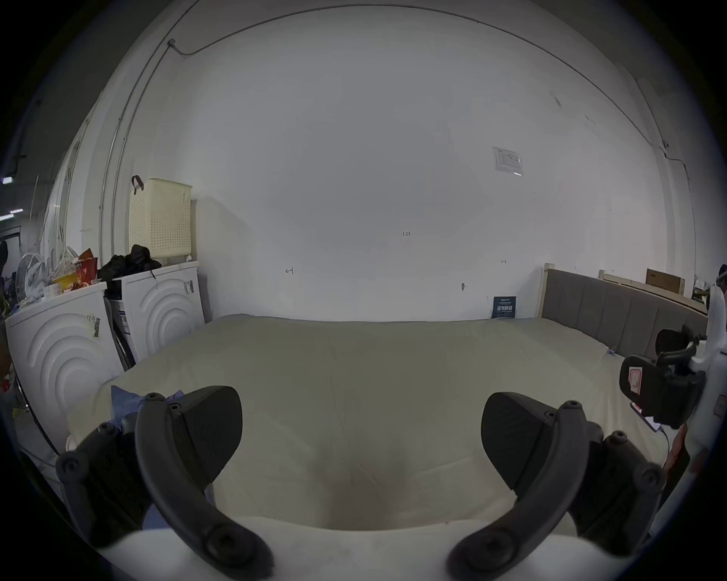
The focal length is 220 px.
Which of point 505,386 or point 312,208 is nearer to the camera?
point 505,386

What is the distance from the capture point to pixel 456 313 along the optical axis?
45.93 inches

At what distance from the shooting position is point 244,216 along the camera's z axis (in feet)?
3.597

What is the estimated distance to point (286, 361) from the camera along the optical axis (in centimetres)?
69.0

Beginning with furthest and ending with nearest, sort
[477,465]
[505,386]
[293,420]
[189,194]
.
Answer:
[189,194]
[505,386]
[293,420]
[477,465]

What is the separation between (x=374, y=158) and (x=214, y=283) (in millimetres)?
1246

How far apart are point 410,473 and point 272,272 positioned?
1149 mm

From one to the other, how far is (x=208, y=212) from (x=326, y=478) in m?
1.495

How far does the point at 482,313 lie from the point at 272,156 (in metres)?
1.545

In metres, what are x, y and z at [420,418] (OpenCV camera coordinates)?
(0.132, 0.297, 0.433)

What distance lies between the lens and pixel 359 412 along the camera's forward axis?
46.4 cm

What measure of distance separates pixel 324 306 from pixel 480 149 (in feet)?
4.321

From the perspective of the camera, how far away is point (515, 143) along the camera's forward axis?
3.061 ft

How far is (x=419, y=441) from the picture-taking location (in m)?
0.367

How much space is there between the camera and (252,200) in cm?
107.4

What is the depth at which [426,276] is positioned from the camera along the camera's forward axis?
3.711 feet

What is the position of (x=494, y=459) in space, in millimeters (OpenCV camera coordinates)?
(53, 69, 59)

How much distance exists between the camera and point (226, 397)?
0.074 meters

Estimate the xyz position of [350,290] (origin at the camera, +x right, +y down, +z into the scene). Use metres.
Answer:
(-0.073, -0.007, 1.158)

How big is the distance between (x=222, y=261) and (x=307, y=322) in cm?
69.0

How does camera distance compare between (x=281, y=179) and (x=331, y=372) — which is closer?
(x=331, y=372)

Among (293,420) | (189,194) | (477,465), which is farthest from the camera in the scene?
(189,194)

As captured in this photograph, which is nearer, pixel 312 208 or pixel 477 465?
pixel 477 465
